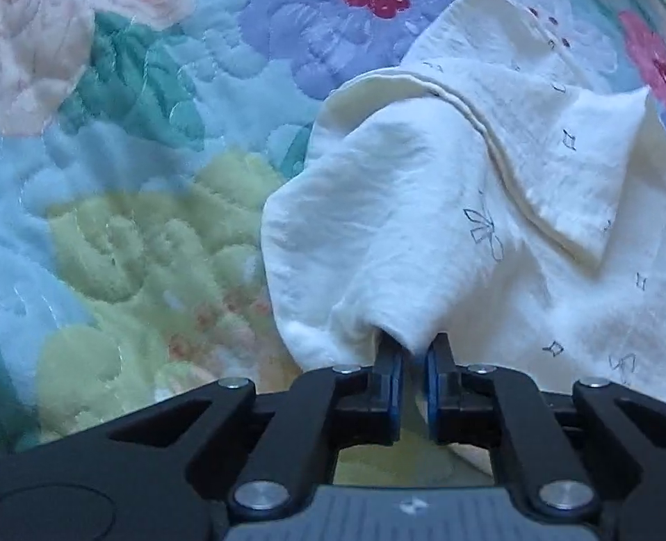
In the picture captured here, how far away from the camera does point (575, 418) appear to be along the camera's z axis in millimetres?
85

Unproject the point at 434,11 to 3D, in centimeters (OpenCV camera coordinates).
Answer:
(5.8, -15.5, 28.0)

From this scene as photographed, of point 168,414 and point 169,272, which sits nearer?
point 168,414

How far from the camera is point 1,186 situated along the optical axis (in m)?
0.152

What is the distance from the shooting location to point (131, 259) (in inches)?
6.58

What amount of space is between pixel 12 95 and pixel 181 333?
11.1 centimetres

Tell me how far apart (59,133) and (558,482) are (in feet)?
0.607

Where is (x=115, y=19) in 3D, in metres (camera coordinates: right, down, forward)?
(-0.096, -0.103, 0.189)

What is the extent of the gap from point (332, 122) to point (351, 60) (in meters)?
0.058

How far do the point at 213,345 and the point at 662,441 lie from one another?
0.137 meters

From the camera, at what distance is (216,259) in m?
0.181

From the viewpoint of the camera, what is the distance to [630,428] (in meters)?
0.071

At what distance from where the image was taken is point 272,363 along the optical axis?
176 millimetres

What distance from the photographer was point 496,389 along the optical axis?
0.092 metres

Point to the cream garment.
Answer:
(543, 239)

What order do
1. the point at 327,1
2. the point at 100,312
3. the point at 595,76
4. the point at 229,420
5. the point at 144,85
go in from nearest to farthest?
the point at 229,420
the point at 100,312
the point at 144,85
the point at 327,1
the point at 595,76

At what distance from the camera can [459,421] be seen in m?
0.094

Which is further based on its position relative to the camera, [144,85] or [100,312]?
[144,85]
